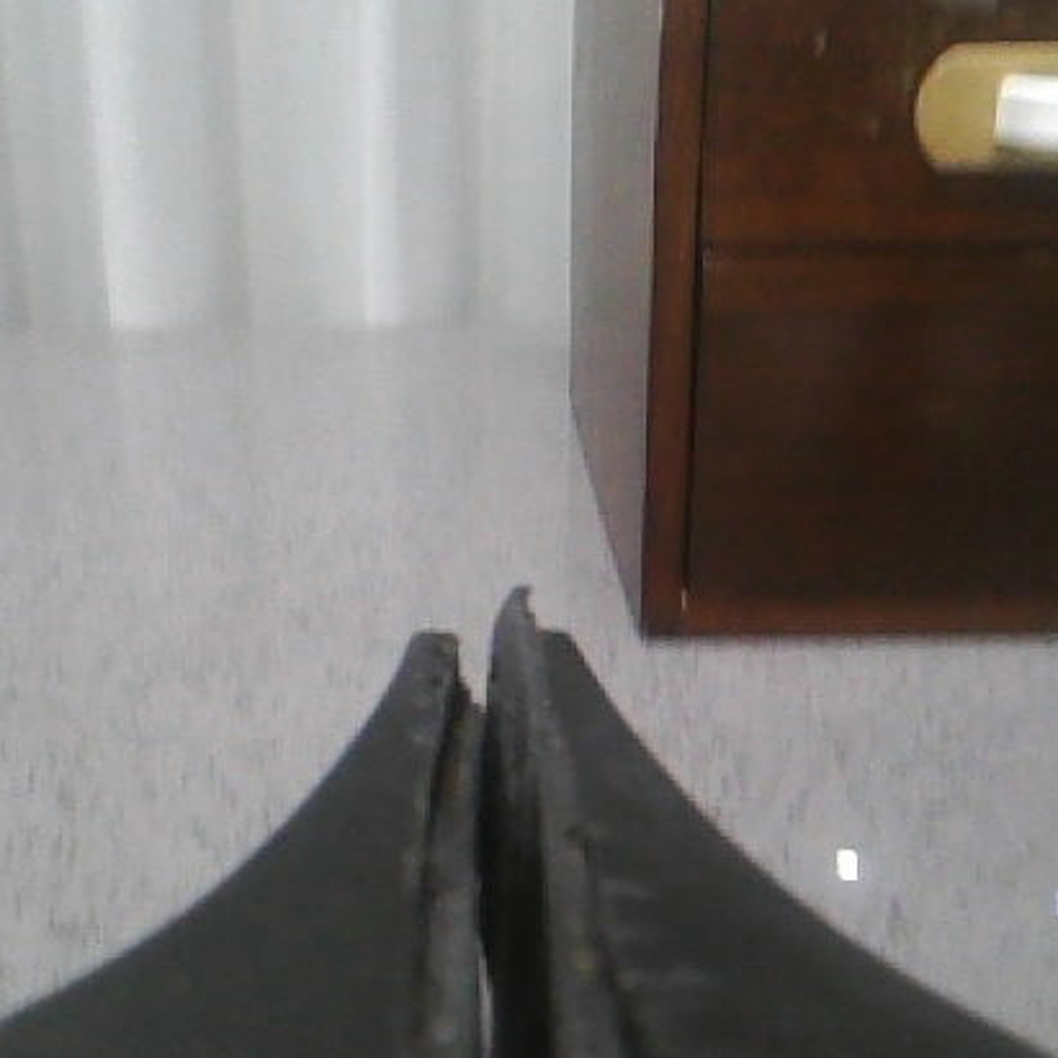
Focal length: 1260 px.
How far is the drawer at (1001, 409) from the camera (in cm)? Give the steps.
True span ≈ 11.4 cm
Edge pixels: (1000, 249), (1004, 625)
Span in the image = √((1004 − 1000)² + (625 − 249)²) = 376 px
Distance = focal length × true span / span in the image = 1260 × 11.4 / 376 = 38.2 cm
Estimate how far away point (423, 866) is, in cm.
7.9
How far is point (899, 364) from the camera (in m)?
0.356
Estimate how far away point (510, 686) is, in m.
0.114
